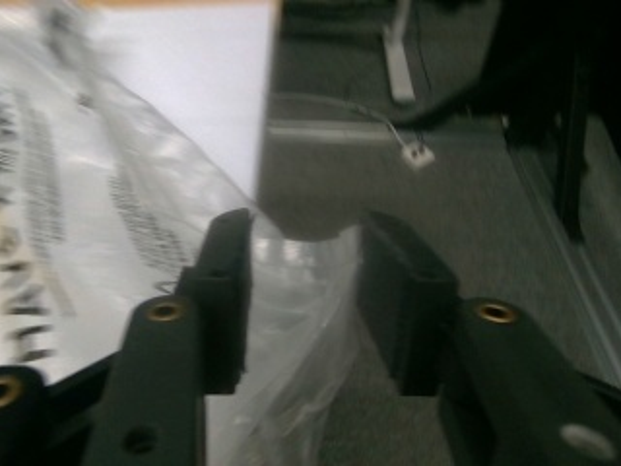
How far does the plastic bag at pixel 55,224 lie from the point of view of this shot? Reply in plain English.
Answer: Close to 173 mm.
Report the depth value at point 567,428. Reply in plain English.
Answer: Looks like 51 mm.
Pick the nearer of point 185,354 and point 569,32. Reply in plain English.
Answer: Point 185,354 sits closer.
